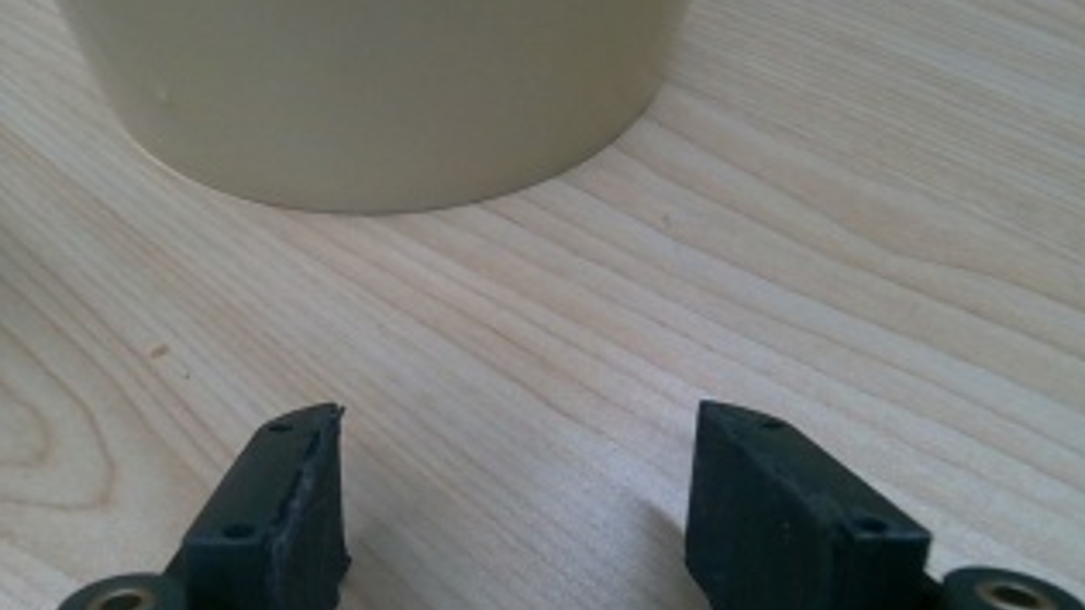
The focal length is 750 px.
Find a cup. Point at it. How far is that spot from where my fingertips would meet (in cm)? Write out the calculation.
Where the fingertips would meet: at (512, 449), depth ≈ 11.2 cm
Cup: at (325, 101), depth ≈ 12.2 cm
Ahead = object depth − fingertip depth = 12.2 − 11.2 = 1.0 cm
Right of the fingertips ≈ -3.0 cm
Down from the fingertips ≈ -5.6 cm
Straight-line distance = √(ahead² + right² + down²) = √(1.0² + (-3.0)² + (-5.6)²) = 6.4 cm
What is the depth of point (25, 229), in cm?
14.2
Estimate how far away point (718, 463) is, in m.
0.085
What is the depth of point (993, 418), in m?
0.121
